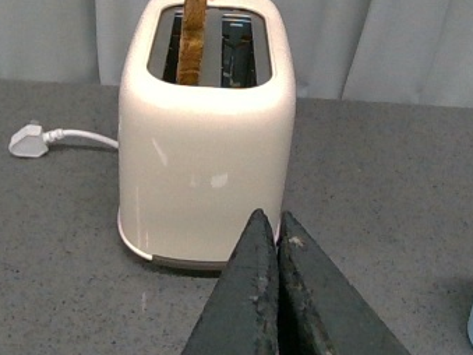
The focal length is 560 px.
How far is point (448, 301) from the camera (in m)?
0.446
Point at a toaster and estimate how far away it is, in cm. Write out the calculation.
Location: (205, 147)
Opposite edges: (119, 125), (292, 130)
Apparent size = sqrt((292 - 119)^2 + (130 - 125)^2) = 173 px
Actual size: about 12.2 cm
Depth = focal length * actual size / apparent size = 560 * 12.2 / 173 = 39.5 cm
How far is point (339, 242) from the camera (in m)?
0.496
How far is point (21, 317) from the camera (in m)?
0.406
